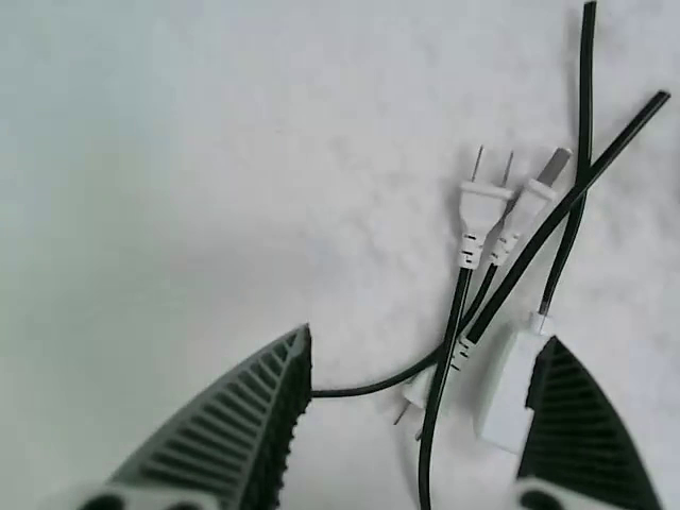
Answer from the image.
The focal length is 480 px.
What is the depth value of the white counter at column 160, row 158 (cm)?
25.5 cm
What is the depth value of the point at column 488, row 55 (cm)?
20.8 cm
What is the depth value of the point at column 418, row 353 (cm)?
23.0 cm
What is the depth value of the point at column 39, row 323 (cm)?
28.8 cm
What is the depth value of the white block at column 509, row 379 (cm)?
21.9 cm
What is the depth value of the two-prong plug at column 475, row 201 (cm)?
21.3 cm
